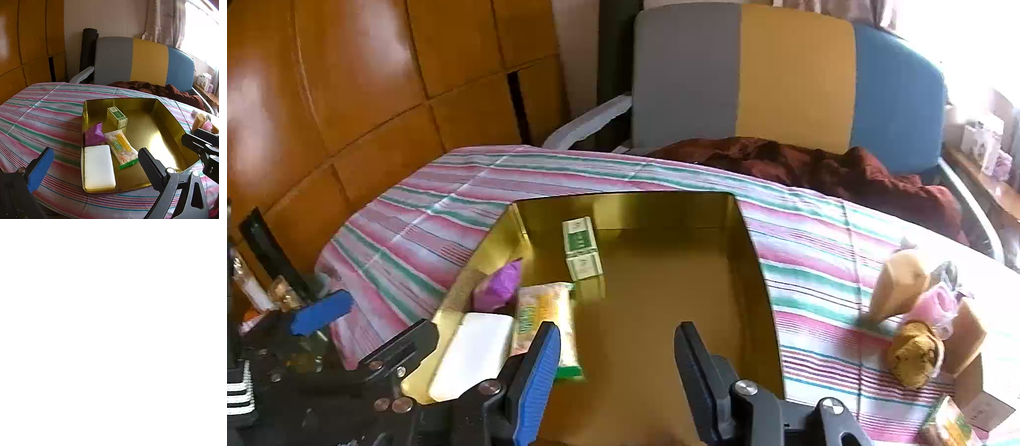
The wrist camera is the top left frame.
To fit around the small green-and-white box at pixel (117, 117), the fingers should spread 4.0 cm.
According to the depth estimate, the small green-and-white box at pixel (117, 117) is 29.5 cm from the camera.
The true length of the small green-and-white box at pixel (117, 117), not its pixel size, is 7.8 cm.
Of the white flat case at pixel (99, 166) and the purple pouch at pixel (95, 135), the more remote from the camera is the purple pouch.
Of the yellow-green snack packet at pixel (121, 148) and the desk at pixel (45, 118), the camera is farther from the desk.
